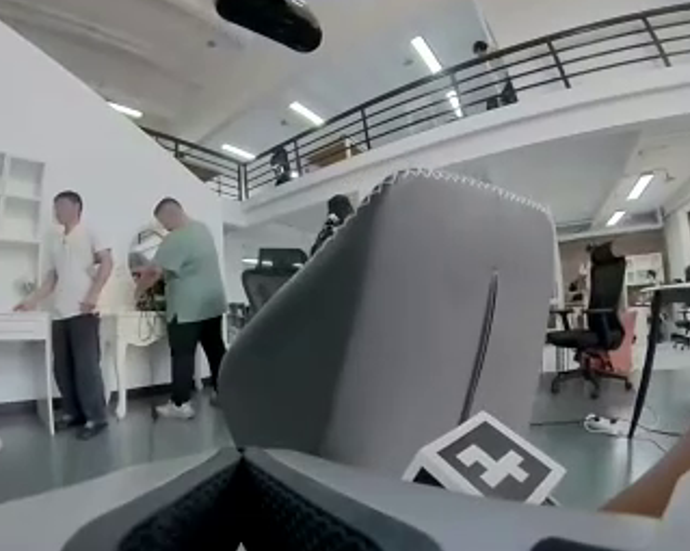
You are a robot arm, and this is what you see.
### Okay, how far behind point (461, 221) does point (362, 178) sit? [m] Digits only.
3.96

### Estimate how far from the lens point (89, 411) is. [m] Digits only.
1.45

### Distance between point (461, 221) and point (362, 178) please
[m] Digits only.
4.14

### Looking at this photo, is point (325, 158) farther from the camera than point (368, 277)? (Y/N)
Y

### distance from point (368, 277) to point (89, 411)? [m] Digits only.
2.09

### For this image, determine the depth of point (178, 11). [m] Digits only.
3.92

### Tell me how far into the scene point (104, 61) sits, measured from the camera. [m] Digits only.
4.24

